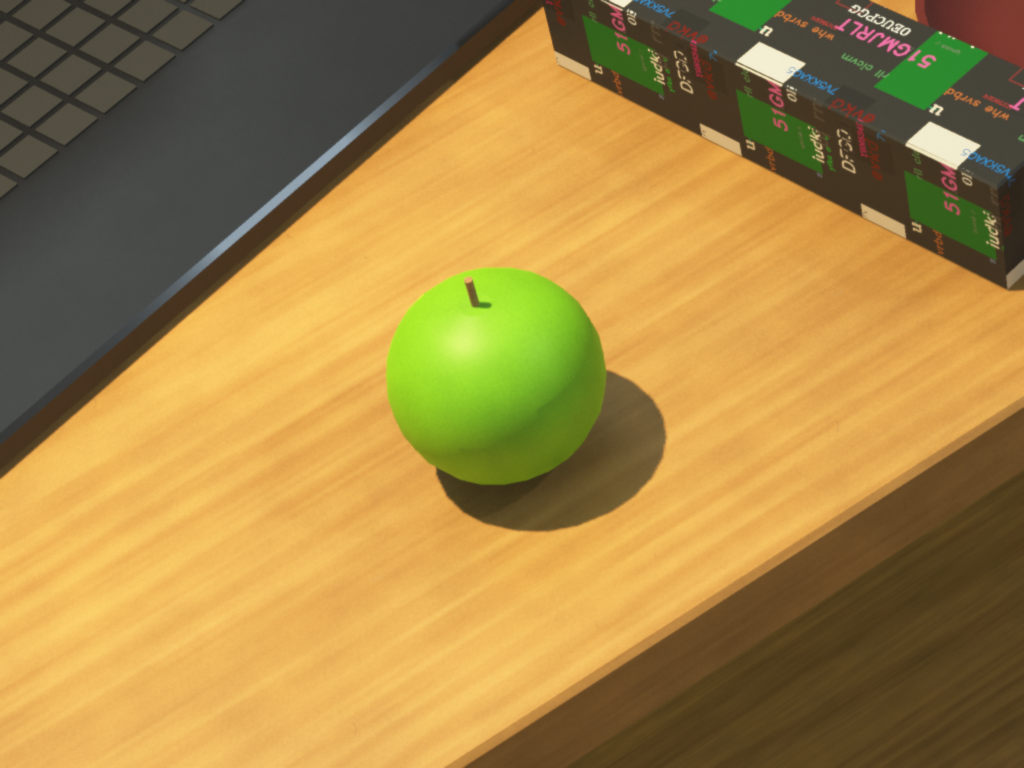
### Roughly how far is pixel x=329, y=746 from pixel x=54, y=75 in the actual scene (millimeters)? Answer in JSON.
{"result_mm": 320}

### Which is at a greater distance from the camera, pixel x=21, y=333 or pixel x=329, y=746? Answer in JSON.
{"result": "pixel x=21, y=333"}

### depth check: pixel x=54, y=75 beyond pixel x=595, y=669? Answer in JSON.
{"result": true}

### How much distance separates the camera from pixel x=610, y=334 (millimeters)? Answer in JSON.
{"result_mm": 889}

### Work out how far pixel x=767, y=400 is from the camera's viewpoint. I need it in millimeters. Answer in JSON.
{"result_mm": 857}

